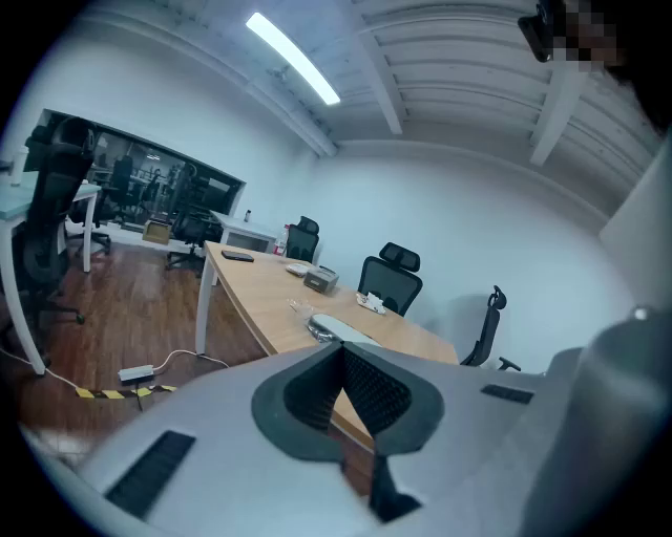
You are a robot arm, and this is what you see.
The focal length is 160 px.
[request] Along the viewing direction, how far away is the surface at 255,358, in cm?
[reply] Approx. 101.0cm
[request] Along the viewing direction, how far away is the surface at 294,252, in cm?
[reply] Approx. 185.0cm
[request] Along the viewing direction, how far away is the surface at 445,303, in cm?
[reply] Approx. 139.0cm
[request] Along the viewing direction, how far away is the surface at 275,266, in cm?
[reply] Approx. 81.8cm
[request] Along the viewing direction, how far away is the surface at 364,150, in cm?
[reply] Approx. 204.5cm
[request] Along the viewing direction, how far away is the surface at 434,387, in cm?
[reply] Approx. 4.8cm
